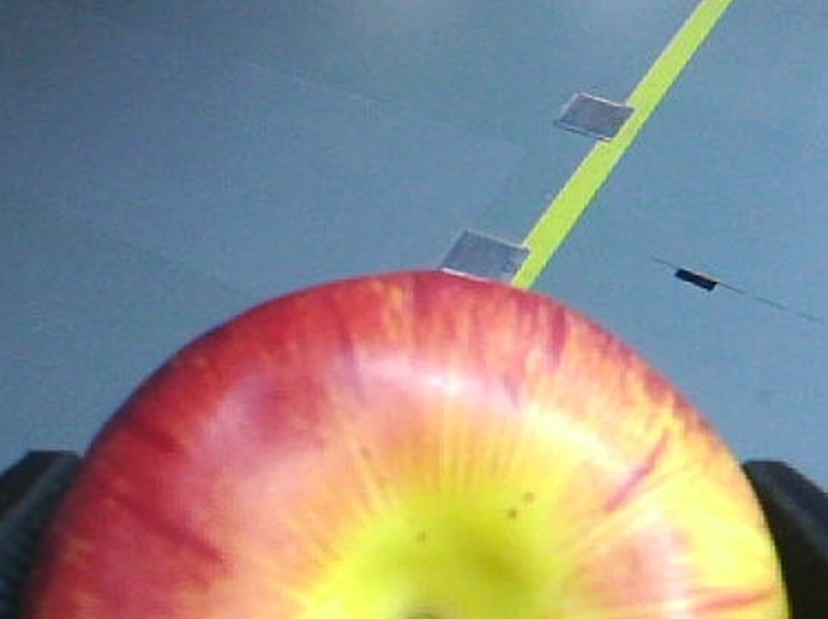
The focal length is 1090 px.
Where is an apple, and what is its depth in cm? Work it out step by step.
Location: (407, 562)
Edges: (41, 550), (773, 550)
Span in pixels = 773 − 41 = 732 px
Actual span ≈ 6.8 cm
Distance from the camera = focal length × actual span ÷ span in pixels = 1090 × 6.8 ÷ 732 = 10.1 cm
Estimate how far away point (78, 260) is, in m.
1.832
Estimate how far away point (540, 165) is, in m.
1.951
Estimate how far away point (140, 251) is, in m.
1.838
